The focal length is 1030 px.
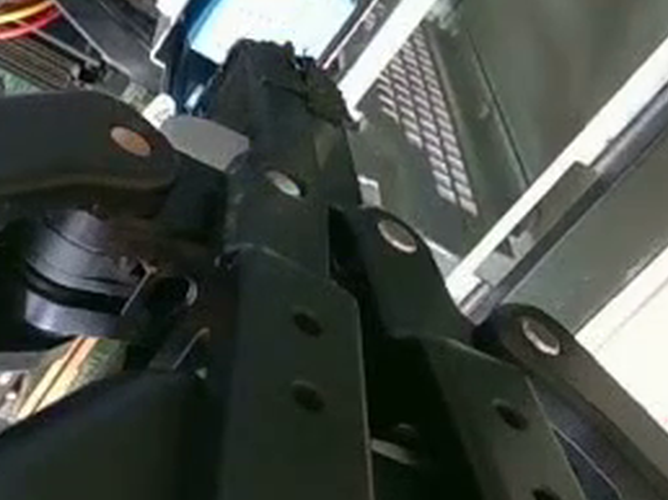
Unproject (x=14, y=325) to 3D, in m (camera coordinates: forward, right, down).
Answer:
(0.105, -0.033, 0.008)

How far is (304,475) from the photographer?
0.248ft

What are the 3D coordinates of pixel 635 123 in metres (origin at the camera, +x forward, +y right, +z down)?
(0.195, 0.055, -0.024)

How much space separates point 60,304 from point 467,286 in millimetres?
122

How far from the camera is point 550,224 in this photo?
0.206 meters

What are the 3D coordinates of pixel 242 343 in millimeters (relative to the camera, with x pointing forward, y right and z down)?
(85, -8, 8)

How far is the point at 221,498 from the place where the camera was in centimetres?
6.9

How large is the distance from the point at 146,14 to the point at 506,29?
4.26 inches

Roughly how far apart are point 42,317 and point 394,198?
133 mm

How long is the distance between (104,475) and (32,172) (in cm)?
3.4

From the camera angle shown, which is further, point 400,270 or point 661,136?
point 661,136

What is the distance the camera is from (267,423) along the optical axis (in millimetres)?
78

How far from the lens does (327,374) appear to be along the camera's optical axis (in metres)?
0.087

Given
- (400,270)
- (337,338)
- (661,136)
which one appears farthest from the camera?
(661,136)

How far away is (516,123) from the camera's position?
0.279 meters

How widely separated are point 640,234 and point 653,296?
249 mm

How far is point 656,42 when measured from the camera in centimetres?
23.8

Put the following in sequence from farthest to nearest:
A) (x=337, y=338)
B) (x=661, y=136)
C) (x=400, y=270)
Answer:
(x=661, y=136) > (x=400, y=270) > (x=337, y=338)

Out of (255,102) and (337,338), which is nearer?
(337,338)

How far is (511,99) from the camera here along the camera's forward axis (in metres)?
0.285

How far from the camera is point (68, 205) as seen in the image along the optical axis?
10.2cm
